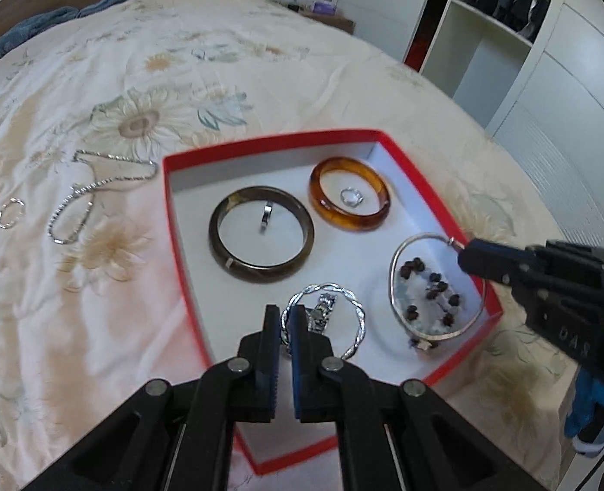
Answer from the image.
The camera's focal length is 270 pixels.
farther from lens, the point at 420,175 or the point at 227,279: The point at 420,175.
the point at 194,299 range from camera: 16 cm.
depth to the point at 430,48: 101 cm.
